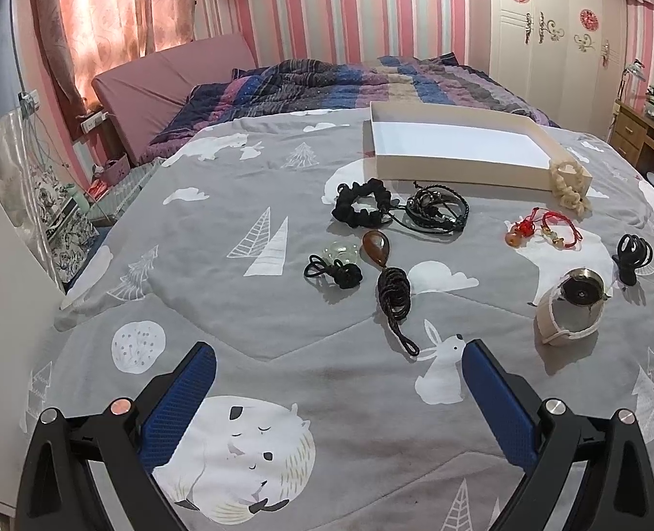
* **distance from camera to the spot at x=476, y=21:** 176 centimeters
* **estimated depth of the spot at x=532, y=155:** 39 centimeters
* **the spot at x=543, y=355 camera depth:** 17 centimeters
